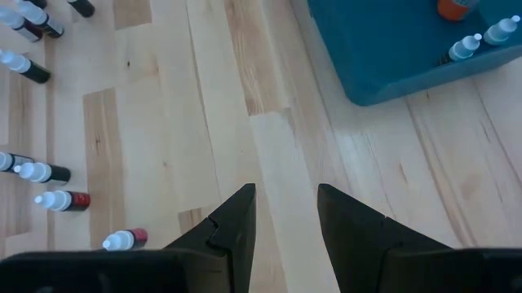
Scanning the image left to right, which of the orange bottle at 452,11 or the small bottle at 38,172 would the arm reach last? the orange bottle
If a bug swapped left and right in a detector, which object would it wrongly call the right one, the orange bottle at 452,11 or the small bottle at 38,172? the small bottle
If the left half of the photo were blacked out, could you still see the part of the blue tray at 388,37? yes
